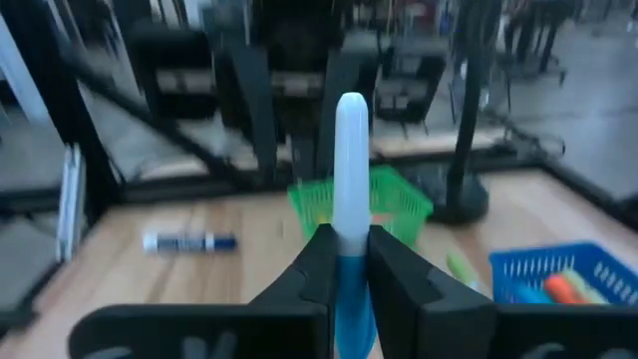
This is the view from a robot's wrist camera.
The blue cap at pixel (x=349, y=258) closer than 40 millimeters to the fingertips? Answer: yes
